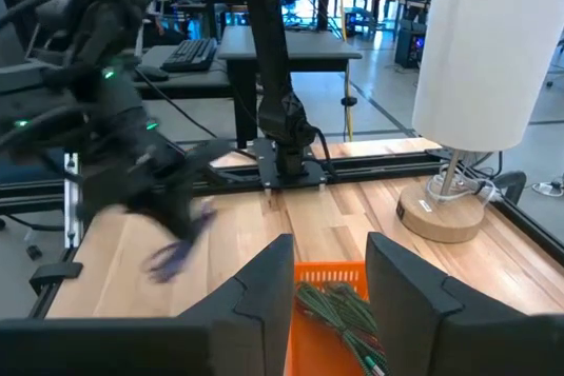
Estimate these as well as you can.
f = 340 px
In the wrist-mounted camera's frame, is an up or a down shift needed to point at the orange basket at (x=319, y=356)?
Down, as the camera sees it.
Relative to the gripper's current aim, how far over and up or down is the white lamp shade at (x=493, y=34)?
Move 0.212 m right and 0.085 m up.
What is the forward (approach-axis) distance from the jaw tips to the white lamp shade at (x=493, y=34)?
0.333 m along the approach axis.
